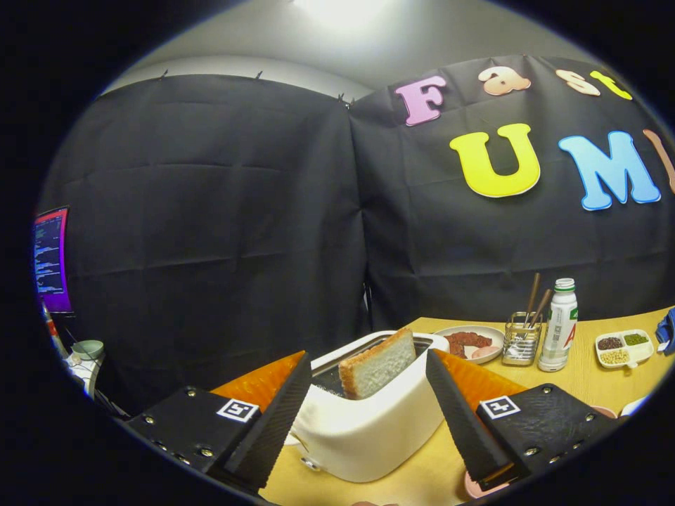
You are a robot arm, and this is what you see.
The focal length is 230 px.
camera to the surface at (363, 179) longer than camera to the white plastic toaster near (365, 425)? Yes
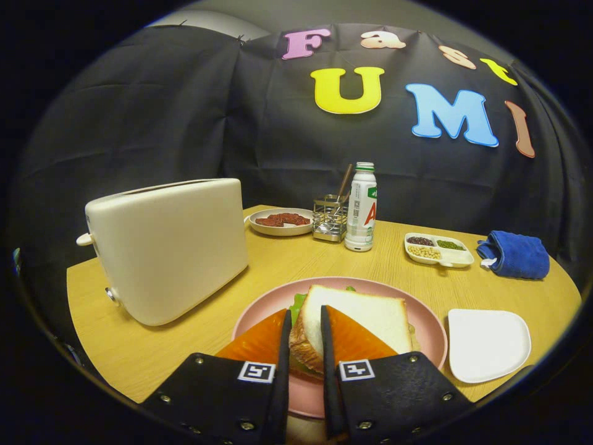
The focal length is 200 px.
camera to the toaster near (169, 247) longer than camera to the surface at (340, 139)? No
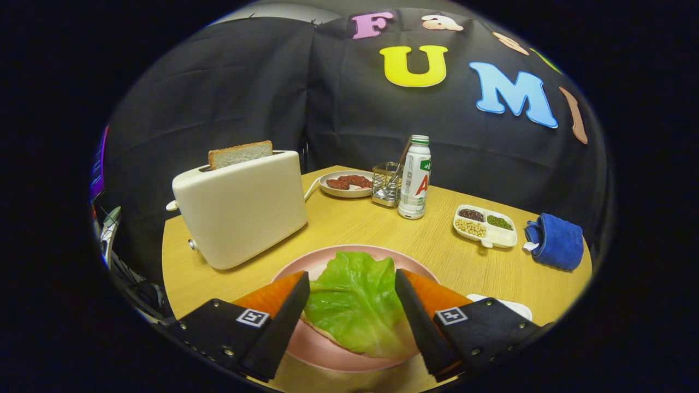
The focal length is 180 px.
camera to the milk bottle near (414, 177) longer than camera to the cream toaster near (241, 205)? Yes
